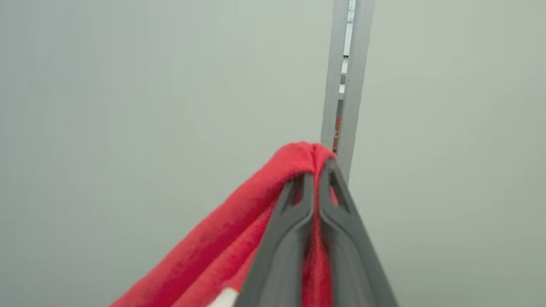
From the lens, the surface at <282, 101> is about 24.7 in away.
From the lens, the surface at <177, 116> is about 24.2 in away.
The photo places the surface at <360, 121> at a depth of 25.8 in.
From the camera's viewpoint, the closer of the surface at <134, 77> and the surface at <434, 153> is the surface at <134, 77>.
